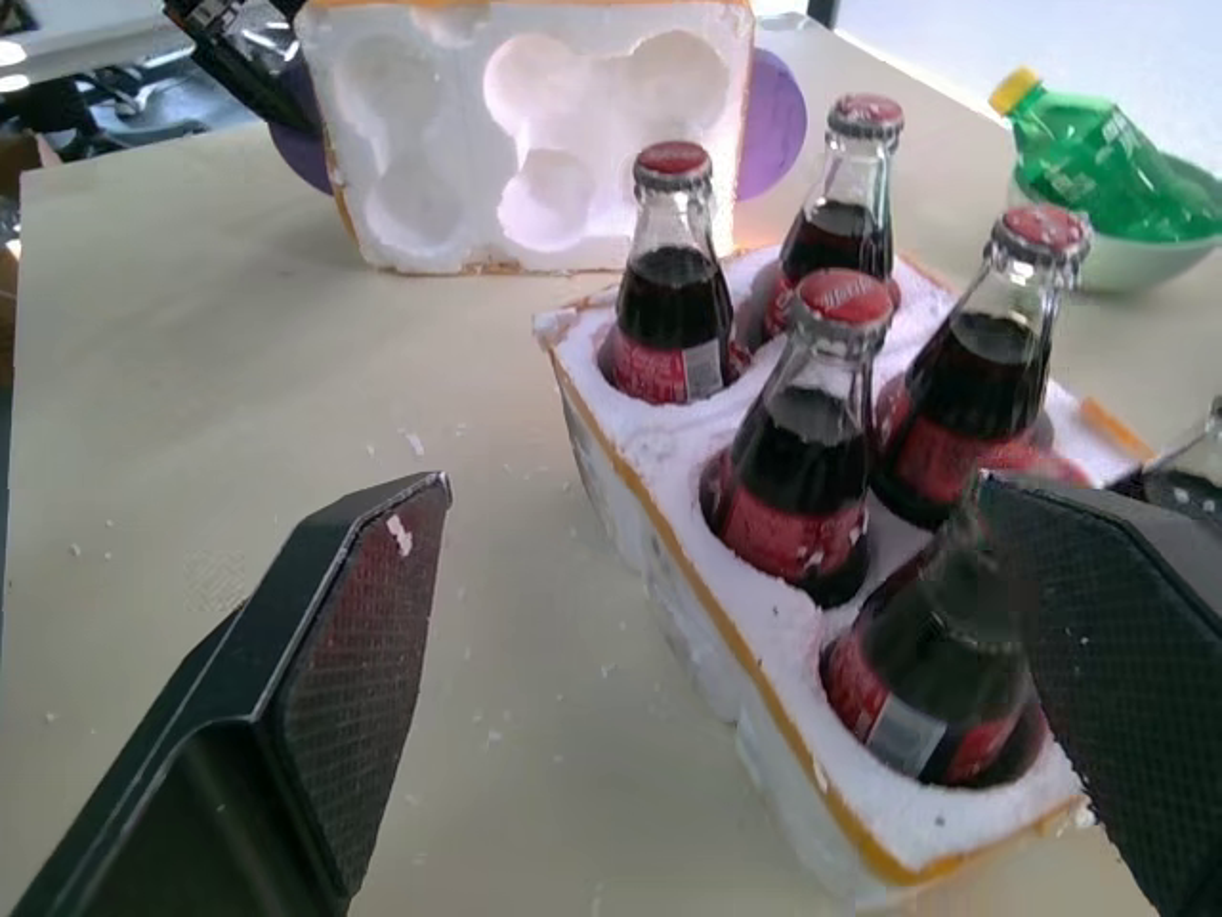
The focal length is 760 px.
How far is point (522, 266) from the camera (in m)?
0.524
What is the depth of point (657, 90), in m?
0.425
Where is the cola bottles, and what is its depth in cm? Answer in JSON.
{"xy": [795, 470], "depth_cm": 21.9}
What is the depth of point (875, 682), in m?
0.188
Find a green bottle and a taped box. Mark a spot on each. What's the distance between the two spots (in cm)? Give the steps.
Green bottle: at (1098, 153), depth: about 47.3 cm
Taped box: at (526, 127), depth: about 44.1 cm
Gap in the image plane: about 36.0 cm
Depth gap = 47.3 - 44.1 = 3.2 cm
Straight-line distance = sqrt(gap in the image plane^2 + depth gap^2) = sqrt(36.0^2 + 3.2^2) = 36.1 cm
